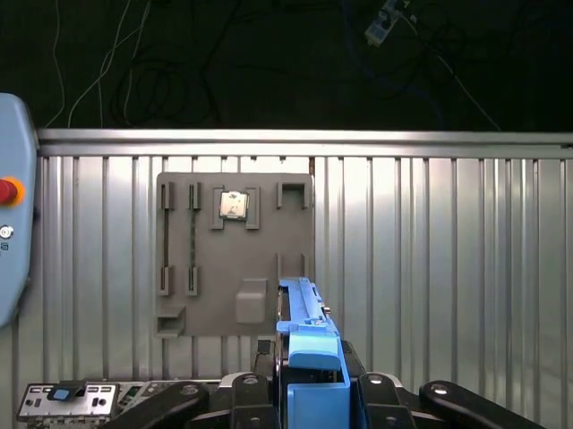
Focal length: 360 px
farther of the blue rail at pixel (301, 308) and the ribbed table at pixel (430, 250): the ribbed table
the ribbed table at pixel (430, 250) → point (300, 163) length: 216 mm
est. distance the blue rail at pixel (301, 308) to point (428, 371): 397 mm
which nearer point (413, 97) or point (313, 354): point (313, 354)
